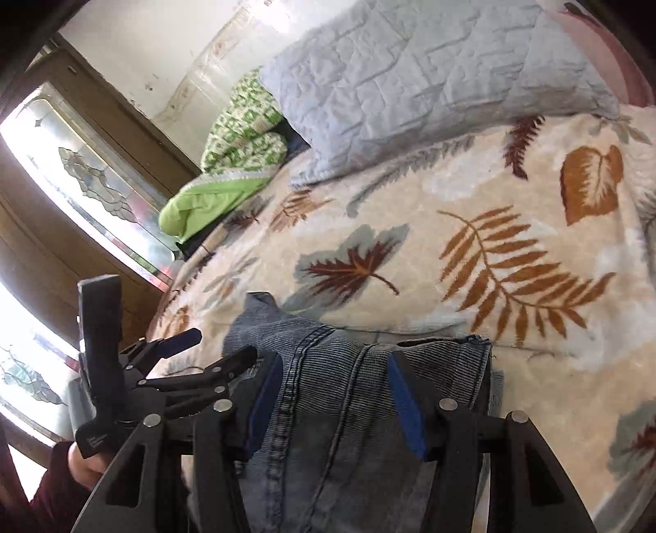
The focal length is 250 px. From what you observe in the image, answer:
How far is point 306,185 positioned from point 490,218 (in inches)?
14.09

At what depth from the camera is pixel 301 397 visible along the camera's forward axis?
14.5 centimetres

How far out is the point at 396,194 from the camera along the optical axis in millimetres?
309

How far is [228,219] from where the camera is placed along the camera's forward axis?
1.878 feet

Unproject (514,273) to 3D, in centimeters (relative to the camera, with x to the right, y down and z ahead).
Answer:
(15.0, -1.3, 16.9)

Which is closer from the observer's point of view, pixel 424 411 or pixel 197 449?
pixel 197 449

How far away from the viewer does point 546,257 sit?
0.155m

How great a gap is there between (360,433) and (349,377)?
3.4cm

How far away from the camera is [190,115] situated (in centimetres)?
83.4

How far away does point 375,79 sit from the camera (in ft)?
0.972

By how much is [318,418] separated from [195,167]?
131.0 centimetres

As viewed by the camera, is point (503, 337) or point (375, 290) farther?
point (375, 290)

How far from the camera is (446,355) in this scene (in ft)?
0.393

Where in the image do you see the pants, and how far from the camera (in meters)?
(353, 394), 0.134 meters

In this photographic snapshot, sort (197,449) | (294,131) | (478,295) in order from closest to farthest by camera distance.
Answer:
(197,449), (478,295), (294,131)

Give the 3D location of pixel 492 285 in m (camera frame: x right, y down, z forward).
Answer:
(0.131, -0.003, 0.177)

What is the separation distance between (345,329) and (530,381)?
165mm

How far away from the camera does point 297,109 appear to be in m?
0.393
